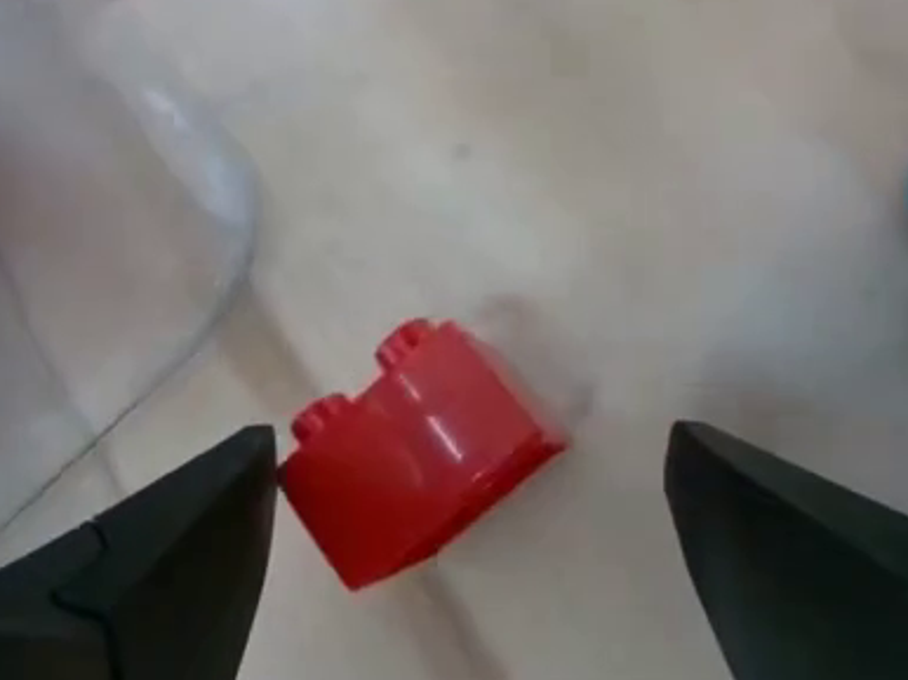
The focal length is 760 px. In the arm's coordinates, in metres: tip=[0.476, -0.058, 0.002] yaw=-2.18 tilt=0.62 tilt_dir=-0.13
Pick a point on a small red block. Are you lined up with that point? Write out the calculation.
Small red block: pixel (419, 450)
Spot straight below the gripper: (476, 453)
Error right in the image ≈ -0.004 m
Error up in the image ≈ 0.000 m
Image right, in the arm's axes = (cos(yaw), sin(yaw)) = (cos(-2.18), sin(-2.18)) = (-0.572, -0.820)
Image up, in the arm's axes = (-sin(yaw), cos(yaw)) = (0.820, -0.572)
Move = error right × image right + error up × image up = -0.004 × (-0.572, -0.820) + 0.000 × (0.820, -0.572) = (0.002, 0.003) m
New position = tip + move = (0.476, -0.058) + (0.002, 0.003) = (0.478, -0.055) m
Length of the move = √(0.002² + 0.003²) = 0.004 m
Lined up (within 0.02 m)? 0.004 < 0.02, so yes
